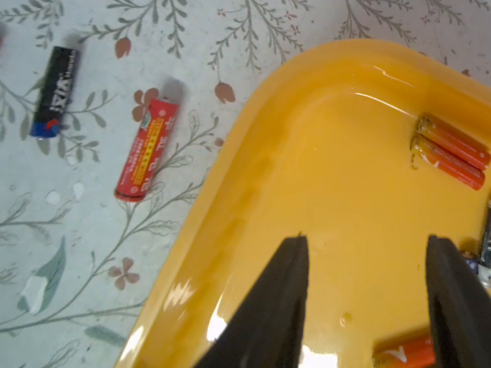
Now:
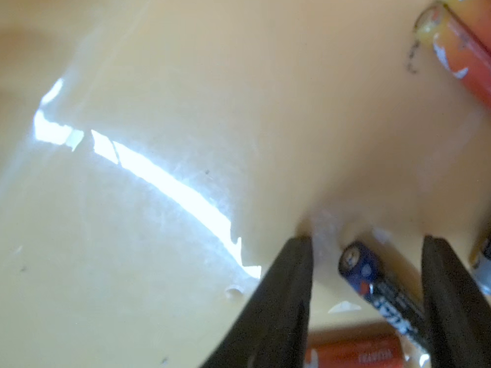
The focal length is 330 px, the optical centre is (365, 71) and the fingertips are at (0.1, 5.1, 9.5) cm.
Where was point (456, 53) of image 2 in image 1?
[431, 155]
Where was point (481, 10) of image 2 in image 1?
[437, 133]
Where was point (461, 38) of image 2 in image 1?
[432, 148]
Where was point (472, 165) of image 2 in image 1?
[458, 213]
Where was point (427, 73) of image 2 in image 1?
[422, 168]
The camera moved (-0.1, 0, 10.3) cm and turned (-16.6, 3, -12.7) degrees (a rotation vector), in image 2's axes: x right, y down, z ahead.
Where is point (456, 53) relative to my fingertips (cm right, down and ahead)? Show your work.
In image 1: (431, 155)
Lens distortion: small
Corrected for the turn = (431, 155) rotated by (16.6, -3, 12.7) degrees = (402, 68)
Shift in x = 402 - 456 = -54 px
Pixels from centre = 402 - 365 = 37 px
Depth = (focal length * move right - pixels from centre * move ahead) / shift = (330 * (-0.1) - 37 * 10.3) / (-54) = (-33 - 381.1) / (-54) = -414.1 / (-54) = 7.7 cm
Right of the camera = (x - centre x) * depth / focal length = (456 - 365) * 7.7 / 330 = 2.1 cm
Down from the camera = (y - centre y) * depth / focal length = (53 - 71) * 7.7 / 330 = -0.4 cm
Offset = (right, down, depth) - fingertips = (2.1, -0.4, 7.7) - (0.1, 5.1, 9.5) = (2.0, -5.5, -1.8) cm
Between the fingers? no
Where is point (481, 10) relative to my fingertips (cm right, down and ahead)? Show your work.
In image 1: (437, 133)
Lens distortion: small
Corrected for the turn = (437, 133) rotated by (16.6, -3, 12.7) degrees = (414, 49)
Shift in x = 414 - 481 = -67 px
Pixels from centre = 414 - 365 = 49 px
Depth = (focal length * move right - pixels from centre * move ahead) / shift = (330 * (-0.1) - 49 * 10.3) / (-67) = (-33 - 504.7) / (-67) = -537.7 / (-67) = 8.0 cm
Right of the camera = (x - centre x) * depth / focal length = (481 - 365) * 8.0 / 330 = 2.8 cm
Down from the camera = (y - centre y) * depth / focal length = (10 - 71) * 8.0 / 330 = -1.5 cm
Offset = (right, down, depth) - fingertips = (2.8, -1.5, 8.0) - (0.1, 5.1, 9.5) = (2.7, -6.6, -1.5) cm
Between the fingers? no
